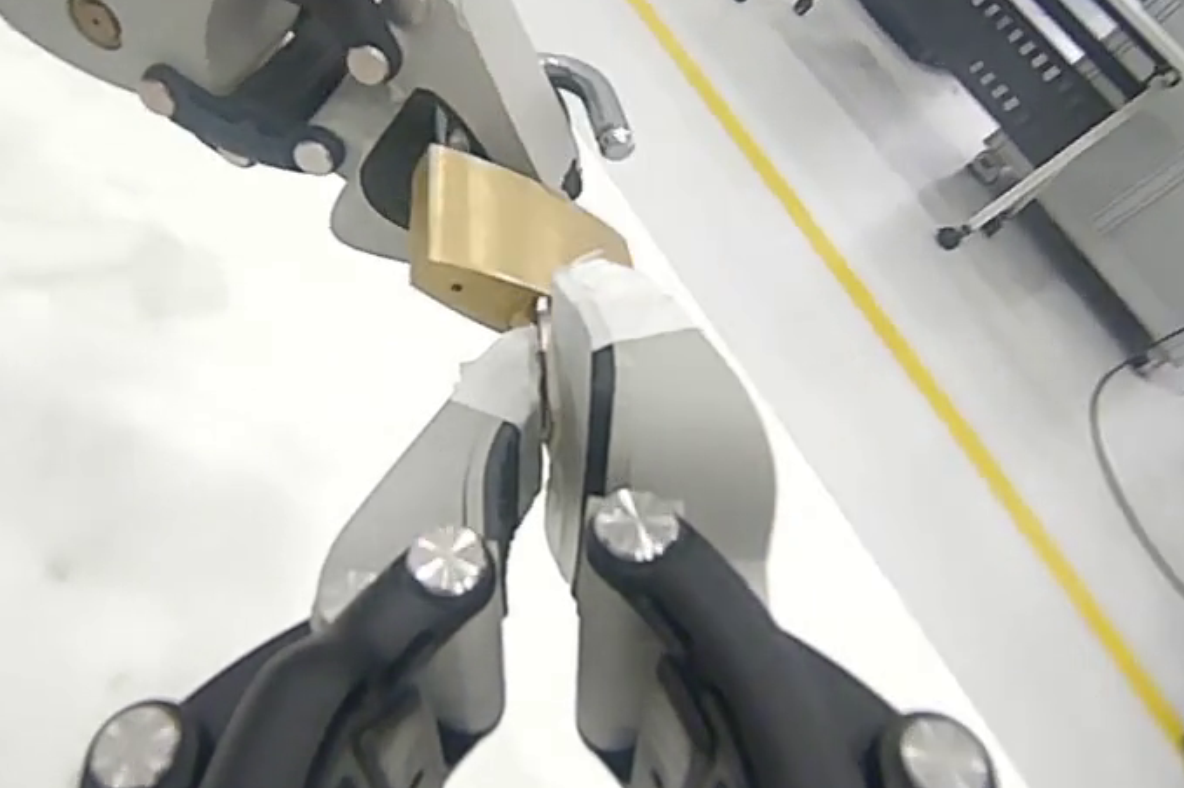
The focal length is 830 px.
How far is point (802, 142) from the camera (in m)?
2.466
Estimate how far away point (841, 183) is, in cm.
242.7
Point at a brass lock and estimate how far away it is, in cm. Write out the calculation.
Location: (496, 253)
Opposite edges: (474, 319), (541, 185)
Size in the image = sqrt((541 - 474)^2 + (319 - 185)^2) = 150 px
Actual size ≈ 2.9 cm
Distance from the camera = focal length * actual size / size in the image = 830 * 2.9 / 150 = 16.0 cm
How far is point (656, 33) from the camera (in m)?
2.419
